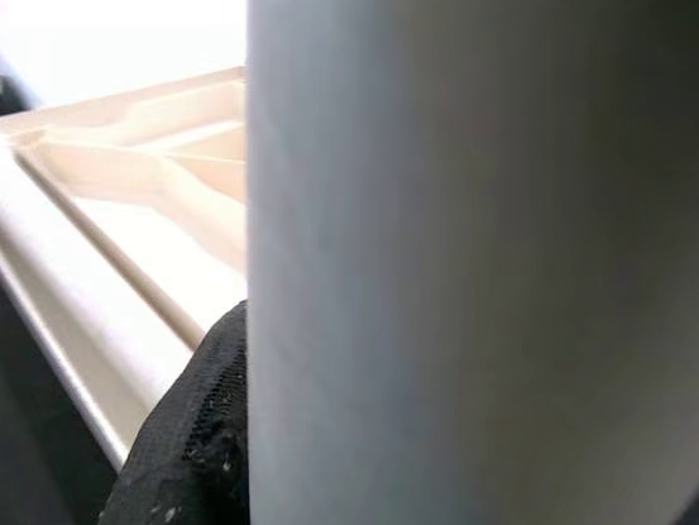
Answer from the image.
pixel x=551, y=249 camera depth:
5cm.
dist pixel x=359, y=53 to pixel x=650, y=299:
4cm.
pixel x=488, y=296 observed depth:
5cm.
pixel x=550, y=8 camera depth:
4cm.
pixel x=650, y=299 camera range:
5cm.
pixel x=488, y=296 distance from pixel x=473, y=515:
3cm.
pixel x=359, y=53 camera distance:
5cm.
